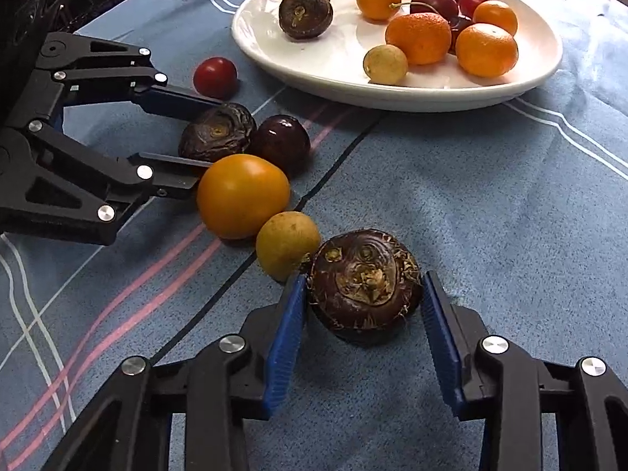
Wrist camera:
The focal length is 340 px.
If this were one lens of a stereo pair, which would show the larger disparity between left and right images: the yellow fruit at pixel (290, 236) or the red tomato at pixel (217, 73)?
A) the red tomato
B) the yellow fruit
B
Which wording, closer to or farther from, turns 'the red tomato at pixel (217, 73) is ___ the lens than the yellow fruit at pixel (290, 236)' into a correct statement?
A) farther from
B) closer to
A
Sorting the image centre and the red tomato at pixel (217, 73) by x ascending, which comes first, the object or the centre?
A) the object
B) the centre
A
Viewing this photo on a small screen that starts at the top and scrolls down, which of the red tomato at pixel (217, 73) or the yellow fruit at pixel (290, 236) comes into view last?
A) the red tomato
B) the yellow fruit
B
